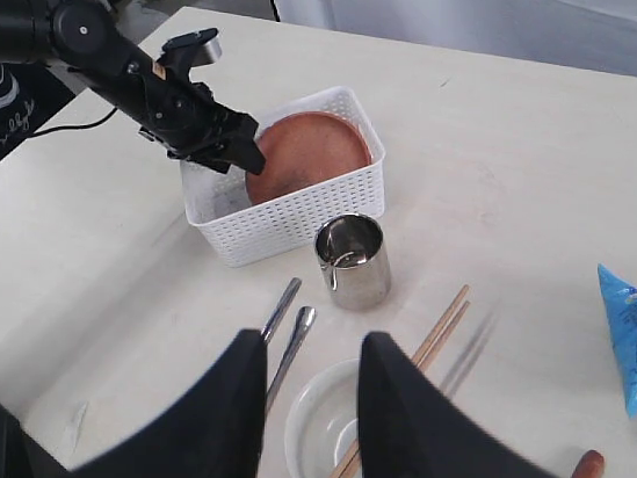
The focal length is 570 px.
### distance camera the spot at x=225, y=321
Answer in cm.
about 60.5 cm

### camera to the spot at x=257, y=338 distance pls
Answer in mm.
about 110 mm

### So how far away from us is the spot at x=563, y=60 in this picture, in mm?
about 1032 mm

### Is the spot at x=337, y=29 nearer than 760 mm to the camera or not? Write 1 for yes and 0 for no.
0

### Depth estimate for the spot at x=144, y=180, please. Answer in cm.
about 78.5 cm

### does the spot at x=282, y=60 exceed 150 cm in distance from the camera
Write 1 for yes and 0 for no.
0

